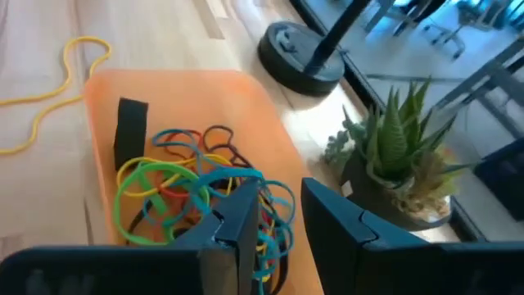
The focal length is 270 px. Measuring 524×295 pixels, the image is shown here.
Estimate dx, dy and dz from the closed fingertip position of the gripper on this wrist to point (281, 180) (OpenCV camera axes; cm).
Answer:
(0.6, 0.9, 10.4)

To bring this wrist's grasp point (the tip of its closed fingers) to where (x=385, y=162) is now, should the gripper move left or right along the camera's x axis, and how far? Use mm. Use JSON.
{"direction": "right", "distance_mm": 90}

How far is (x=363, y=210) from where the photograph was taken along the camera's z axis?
0.077m

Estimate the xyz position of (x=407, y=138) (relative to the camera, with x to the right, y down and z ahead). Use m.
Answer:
(0.114, -0.006, 0.205)

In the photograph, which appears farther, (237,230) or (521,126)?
(521,126)

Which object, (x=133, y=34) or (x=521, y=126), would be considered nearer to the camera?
(x=133, y=34)

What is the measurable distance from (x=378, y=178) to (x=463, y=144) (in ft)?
8.757

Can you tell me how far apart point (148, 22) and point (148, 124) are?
0.168 metres

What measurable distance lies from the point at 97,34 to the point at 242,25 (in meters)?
0.200

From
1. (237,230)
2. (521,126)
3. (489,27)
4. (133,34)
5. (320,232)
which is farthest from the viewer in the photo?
(489,27)

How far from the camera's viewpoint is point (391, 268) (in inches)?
1.99

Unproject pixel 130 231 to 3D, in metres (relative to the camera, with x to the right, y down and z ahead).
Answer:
(-0.085, 0.056, 0.174)

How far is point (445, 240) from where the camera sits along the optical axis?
0.301 m

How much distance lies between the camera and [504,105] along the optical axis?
2.351 metres

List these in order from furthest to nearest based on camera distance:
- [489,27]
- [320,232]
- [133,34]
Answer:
[489,27], [133,34], [320,232]

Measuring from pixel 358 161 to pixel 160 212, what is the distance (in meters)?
0.170

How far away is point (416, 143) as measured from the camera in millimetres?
204

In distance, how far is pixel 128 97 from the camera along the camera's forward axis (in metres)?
0.186

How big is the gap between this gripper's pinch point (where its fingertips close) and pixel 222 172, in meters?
0.084

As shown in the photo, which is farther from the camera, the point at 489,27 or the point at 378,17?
the point at 489,27

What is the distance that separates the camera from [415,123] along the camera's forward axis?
20.0 cm

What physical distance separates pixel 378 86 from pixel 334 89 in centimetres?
223.9

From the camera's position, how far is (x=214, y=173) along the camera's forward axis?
0.183 metres

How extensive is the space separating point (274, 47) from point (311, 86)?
69mm

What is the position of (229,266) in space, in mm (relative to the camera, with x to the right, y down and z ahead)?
(-5, 20, 44)

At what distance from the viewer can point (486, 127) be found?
2473 millimetres

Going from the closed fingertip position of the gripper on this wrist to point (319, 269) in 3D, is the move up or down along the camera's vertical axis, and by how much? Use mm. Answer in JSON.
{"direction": "down", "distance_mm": 22}
